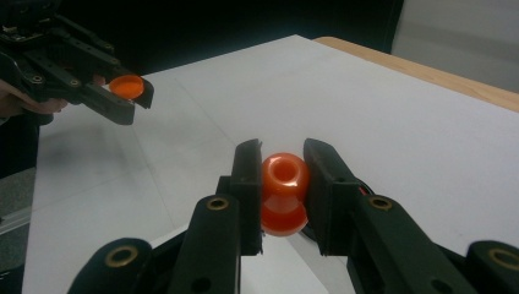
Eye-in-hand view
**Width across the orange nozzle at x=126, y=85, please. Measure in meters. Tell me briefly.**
Around 0.027 metres across.

